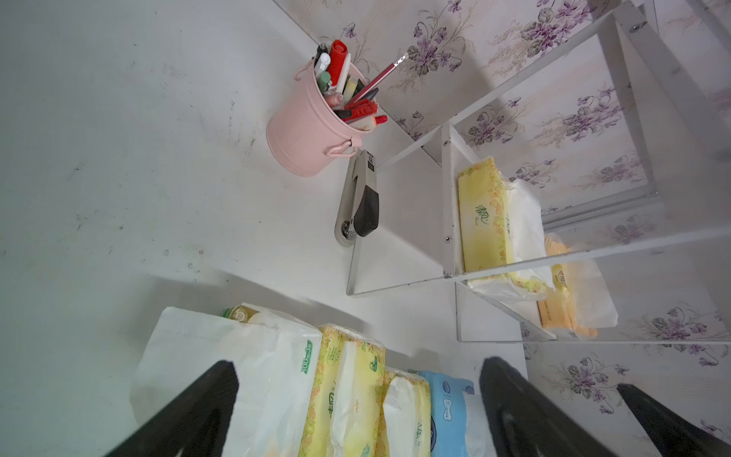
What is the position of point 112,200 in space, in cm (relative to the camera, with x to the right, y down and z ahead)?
(-21.0, -1.9, 21.6)

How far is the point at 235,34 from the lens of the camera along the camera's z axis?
346 mm

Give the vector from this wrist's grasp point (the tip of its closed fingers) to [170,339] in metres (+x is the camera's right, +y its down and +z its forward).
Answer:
(-0.138, 0.027, 0.091)

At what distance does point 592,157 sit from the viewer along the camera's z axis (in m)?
0.653

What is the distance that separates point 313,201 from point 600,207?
2.872ft

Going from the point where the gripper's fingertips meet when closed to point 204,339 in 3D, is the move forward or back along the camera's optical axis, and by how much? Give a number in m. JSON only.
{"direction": "forward", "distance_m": 0.102}

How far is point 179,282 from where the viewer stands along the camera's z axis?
23.2cm

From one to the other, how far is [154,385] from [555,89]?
0.736m

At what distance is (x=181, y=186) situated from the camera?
254 millimetres

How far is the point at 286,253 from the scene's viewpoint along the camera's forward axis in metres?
0.309

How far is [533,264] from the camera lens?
194 millimetres

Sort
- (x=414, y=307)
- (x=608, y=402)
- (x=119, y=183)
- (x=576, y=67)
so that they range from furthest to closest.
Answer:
(x=608, y=402) > (x=576, y=67) > (x=414, y=307) > (x=119, y=183)

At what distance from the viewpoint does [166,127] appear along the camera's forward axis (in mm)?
260

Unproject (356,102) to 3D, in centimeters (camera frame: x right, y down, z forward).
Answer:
(-0.5, -12.9, 28.7)

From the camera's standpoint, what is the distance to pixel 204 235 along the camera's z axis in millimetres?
255

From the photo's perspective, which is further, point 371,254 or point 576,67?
point 576,67

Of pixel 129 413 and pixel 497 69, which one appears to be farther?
pixel 497 69

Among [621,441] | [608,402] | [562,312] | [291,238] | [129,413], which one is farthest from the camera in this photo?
[608,402]

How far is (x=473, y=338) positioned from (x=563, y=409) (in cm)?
38.4

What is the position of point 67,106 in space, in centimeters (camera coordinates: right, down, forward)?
(-24.5, -9.3, 21.3)

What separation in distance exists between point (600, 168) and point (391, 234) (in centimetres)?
63.5

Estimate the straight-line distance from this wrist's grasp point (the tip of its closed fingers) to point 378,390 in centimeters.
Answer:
23.0

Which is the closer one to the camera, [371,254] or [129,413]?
[129,413]

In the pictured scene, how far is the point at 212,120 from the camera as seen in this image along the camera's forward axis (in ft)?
0.962

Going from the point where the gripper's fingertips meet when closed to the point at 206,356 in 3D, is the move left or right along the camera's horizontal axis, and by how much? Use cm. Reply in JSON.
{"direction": "left", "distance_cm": 11.7}

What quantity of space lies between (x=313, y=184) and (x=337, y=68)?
14.9cm

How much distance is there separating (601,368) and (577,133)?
547 millimetres
